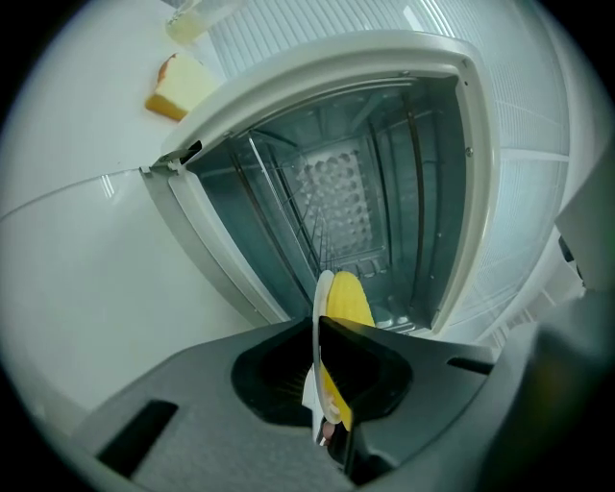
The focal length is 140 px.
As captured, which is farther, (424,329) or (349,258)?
(349,258)

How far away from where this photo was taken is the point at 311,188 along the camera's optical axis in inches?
12.40

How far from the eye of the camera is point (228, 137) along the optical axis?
82 millimetres

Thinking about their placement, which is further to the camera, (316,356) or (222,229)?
(222,229)

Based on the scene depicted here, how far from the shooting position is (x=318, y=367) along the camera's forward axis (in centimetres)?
9.3

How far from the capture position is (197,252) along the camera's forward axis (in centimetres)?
11.3

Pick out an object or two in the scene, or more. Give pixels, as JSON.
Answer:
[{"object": "clear cup", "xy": [189, 18]}, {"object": "corn", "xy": [348, 300]}, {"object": "yellow-orange block", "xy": [183, 85]}, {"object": "plate", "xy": [319, 308]}]

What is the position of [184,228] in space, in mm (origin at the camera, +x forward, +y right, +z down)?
(101, -110, -15)

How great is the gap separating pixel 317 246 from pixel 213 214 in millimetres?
286

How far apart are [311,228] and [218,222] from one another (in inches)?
10.14

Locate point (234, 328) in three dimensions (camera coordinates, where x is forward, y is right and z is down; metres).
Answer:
(0.136, -0.084, 0.091)

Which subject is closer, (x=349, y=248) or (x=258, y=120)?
(x=258, y=120)

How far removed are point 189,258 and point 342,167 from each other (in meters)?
0.309

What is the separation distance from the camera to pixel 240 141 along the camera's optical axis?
0.096 metres

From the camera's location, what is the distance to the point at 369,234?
352 millimetres

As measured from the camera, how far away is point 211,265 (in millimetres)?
122

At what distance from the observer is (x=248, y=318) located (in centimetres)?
15.6

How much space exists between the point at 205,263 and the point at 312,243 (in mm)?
275
